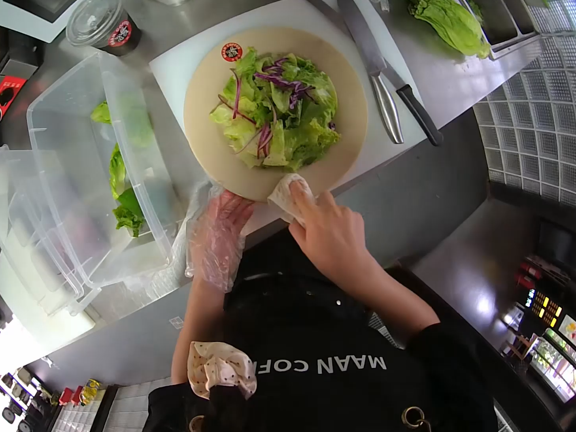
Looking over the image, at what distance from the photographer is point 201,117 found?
30.1 centimetres

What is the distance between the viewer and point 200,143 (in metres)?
0.308

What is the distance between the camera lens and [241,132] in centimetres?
29.5

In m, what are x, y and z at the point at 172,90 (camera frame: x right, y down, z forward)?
(-0.163, -0.180, 0.287)

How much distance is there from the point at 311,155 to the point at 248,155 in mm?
88

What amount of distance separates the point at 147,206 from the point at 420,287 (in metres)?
1.221

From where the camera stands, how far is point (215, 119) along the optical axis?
0.999ft

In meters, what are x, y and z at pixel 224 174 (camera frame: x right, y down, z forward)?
(-0.088, -0.058, 0.326)

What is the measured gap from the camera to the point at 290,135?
30.7 centimetres

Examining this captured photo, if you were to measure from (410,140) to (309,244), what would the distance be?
275mm

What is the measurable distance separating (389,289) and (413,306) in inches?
2.19

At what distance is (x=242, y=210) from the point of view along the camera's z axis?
1.152ft

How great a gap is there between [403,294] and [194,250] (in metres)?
0.271

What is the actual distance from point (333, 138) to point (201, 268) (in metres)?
0.254

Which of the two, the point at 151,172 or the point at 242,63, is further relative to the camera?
the point at 151,172

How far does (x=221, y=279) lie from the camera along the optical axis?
0.298 meters

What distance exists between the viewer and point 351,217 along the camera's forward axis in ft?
0.944

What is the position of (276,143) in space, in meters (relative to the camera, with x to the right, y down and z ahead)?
(-0.014, -0.089, 0.292)

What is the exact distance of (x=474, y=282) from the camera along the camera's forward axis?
5.017 feet
